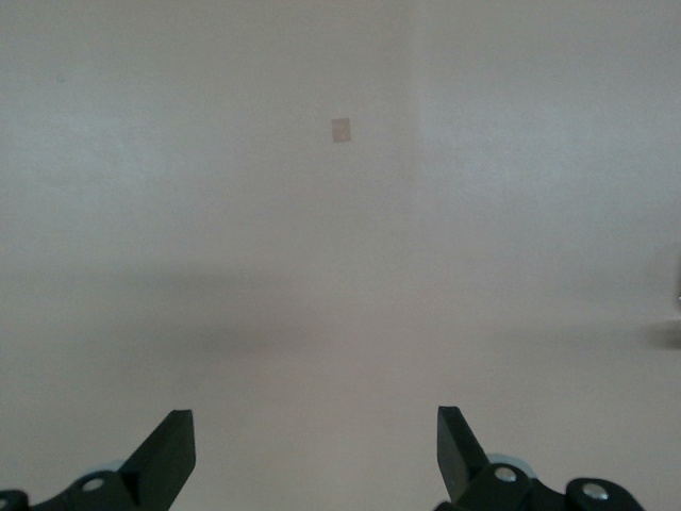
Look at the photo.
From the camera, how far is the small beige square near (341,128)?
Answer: 0.535 m.
